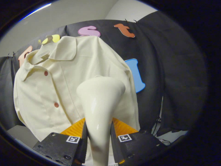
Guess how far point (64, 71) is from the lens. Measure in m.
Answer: Point (64, 71) sits about 0.157 m away.
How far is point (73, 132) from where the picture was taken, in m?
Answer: 0.071 m.
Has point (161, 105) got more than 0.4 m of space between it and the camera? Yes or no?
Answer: yes
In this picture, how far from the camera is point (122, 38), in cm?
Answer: Point (122, 38) sits about 54.1 cm away.
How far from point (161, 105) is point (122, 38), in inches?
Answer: 33.8 in or so.
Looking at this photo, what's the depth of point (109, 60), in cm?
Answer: About 20.5 cm.
